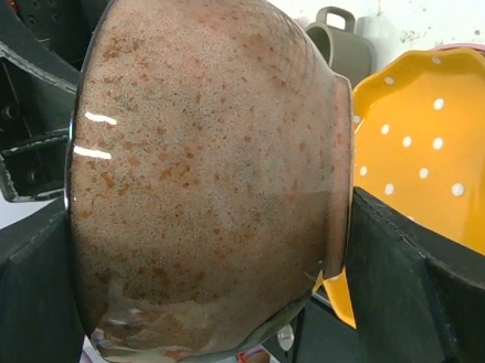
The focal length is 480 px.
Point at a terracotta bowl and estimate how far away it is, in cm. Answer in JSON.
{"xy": [210, 161], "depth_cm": 10.8}
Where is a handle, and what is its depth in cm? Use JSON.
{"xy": [327, 11], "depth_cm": 43.8}
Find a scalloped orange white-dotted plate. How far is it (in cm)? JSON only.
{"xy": [454, 163], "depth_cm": 29.4}
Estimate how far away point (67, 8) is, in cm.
23.5
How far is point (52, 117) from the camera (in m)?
0.20
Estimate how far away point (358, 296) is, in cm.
12.6
